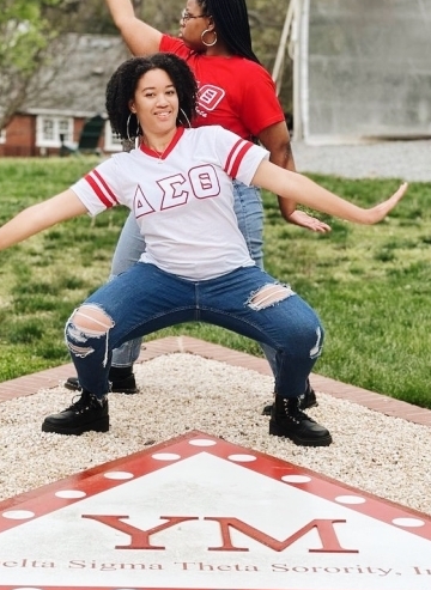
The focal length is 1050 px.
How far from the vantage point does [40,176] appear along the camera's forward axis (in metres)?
12.8

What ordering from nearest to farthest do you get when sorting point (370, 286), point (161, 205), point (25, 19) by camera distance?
point (161, 205)
point (370, 286)
point (25, 19)

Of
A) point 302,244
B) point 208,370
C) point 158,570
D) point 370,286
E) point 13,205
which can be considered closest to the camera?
point 158,570

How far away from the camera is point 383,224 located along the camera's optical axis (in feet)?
31.7

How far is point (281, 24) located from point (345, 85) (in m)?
15.5

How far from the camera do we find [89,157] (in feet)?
53.8

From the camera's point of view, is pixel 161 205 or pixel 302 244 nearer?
pixel 161 205

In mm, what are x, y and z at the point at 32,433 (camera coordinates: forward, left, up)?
(4246, 739, -562)

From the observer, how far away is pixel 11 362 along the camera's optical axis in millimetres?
5443

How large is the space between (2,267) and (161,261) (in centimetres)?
399

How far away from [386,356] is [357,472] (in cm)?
175

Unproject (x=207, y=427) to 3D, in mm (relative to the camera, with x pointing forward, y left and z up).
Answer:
(4385, 32, -554)

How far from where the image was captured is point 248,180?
12.7ft

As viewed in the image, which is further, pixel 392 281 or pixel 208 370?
pixel 392 281

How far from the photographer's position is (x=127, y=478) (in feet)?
11.8

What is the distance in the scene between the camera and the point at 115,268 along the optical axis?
14.6 ft

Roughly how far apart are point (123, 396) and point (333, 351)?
140 centimetres

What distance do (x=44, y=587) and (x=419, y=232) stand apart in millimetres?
7014

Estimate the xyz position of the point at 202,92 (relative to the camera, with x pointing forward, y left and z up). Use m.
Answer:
(4.08, 0.05, 0.78)

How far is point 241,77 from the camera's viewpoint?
13.2ft

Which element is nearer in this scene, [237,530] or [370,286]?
[237,530]

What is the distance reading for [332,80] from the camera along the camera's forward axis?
16.3 m

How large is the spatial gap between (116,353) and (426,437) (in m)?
1.42
